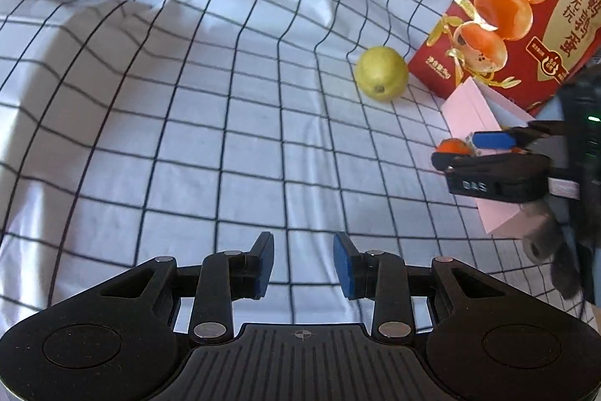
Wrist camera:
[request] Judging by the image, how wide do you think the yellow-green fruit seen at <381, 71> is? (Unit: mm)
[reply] 57mm
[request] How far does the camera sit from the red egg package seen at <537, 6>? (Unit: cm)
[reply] 28.9cm
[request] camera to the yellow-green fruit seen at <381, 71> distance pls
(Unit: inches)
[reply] 12.0in
